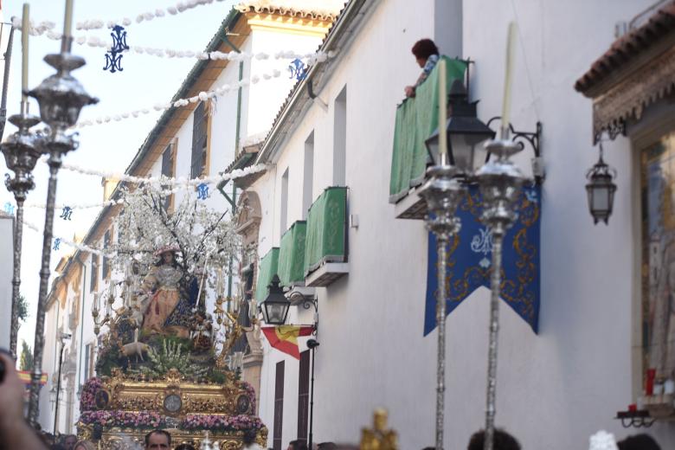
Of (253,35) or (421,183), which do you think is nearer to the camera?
(421,183)

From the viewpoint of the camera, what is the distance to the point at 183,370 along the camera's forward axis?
50.2 feet

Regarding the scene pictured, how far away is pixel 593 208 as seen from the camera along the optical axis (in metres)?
6.47

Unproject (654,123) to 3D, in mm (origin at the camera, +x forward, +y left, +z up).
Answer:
(6199, -1673, 536)

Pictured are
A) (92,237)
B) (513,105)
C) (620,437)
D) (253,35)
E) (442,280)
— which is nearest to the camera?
(442,280)

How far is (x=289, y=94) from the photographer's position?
60.0 feet

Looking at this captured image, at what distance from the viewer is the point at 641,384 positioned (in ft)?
20.7

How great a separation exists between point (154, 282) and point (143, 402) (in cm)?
259

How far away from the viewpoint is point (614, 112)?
20.3 ft

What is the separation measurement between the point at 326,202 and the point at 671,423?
8785mm

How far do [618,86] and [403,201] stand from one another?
13.6 ft

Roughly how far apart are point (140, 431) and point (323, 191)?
3.89 metres

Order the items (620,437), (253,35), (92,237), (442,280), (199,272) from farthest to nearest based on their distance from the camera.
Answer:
1. (92,237)
2. (253,35)
3. (199,272)
4. (620,437)
5. (442,280)

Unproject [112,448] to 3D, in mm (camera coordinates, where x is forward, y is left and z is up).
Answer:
(13984, 2672, -2661)

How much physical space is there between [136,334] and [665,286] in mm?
10553

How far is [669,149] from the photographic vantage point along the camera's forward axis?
6082mm

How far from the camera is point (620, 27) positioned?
21.7 ft

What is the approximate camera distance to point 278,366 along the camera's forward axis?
19625mm

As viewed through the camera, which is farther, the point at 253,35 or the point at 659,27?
the point at 253,35

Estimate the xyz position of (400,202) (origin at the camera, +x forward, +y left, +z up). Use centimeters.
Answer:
(1031, -55, 20)

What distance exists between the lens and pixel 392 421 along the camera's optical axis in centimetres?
1204

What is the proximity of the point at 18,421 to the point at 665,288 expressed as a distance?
4264 millimetres

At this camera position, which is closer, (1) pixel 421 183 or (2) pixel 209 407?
(1) pixel 421 183
